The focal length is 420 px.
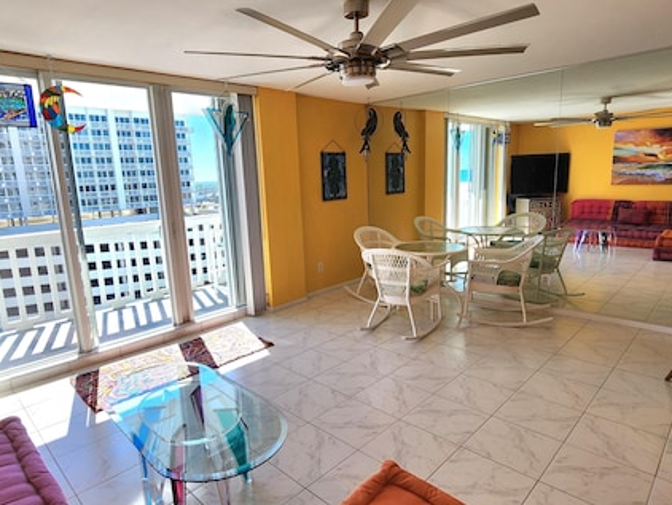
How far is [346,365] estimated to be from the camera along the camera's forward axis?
10.8 ft

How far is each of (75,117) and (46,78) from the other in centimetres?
33

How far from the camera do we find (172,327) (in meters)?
3.94

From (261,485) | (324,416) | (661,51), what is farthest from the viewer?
(661,51)

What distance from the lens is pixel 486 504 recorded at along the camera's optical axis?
6.26 feet

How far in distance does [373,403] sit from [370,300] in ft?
7.43

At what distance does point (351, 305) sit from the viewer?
4.83 m

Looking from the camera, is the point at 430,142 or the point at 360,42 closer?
the point at 360,42

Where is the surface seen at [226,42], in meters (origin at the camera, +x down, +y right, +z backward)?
(-1.42, -0.75, -2.82)

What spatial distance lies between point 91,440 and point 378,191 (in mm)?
4470

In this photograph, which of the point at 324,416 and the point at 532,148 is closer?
the point at 324,416

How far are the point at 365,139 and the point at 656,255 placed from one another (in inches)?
164

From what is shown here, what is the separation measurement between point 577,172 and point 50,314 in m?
7.42

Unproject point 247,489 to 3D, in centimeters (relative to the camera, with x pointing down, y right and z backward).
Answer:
(117, -44, -199)

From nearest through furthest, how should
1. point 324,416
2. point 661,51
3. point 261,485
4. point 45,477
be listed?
point 45,477, point 261,485, point 324,416, point 661,51

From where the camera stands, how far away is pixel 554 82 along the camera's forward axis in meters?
4.33

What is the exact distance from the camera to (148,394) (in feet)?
7.61

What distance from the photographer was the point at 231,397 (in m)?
2.29

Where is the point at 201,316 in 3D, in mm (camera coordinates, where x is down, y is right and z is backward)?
(664, -1407, -4221)

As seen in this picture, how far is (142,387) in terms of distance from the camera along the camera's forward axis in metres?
2.51

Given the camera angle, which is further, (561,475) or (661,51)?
(661,51)

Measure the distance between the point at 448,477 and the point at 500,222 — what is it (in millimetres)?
4000

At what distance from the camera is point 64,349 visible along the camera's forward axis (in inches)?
137
